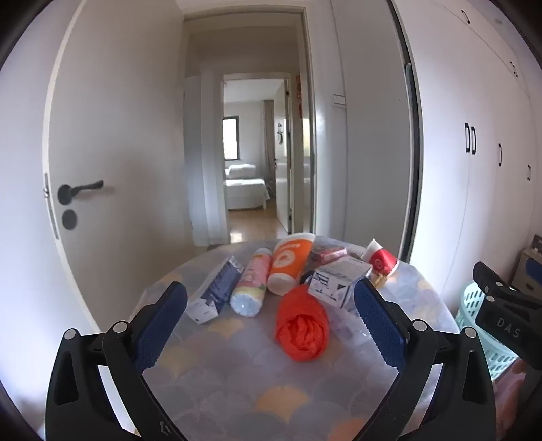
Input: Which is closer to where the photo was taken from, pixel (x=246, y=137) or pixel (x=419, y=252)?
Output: Pixel (x=419, y=252)
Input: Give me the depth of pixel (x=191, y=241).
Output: 1302 millimeters
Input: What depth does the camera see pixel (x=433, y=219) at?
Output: 568 millimeters
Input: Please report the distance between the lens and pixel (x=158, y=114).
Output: 783 millimeters
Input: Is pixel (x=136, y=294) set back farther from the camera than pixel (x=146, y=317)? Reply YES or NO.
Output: YES
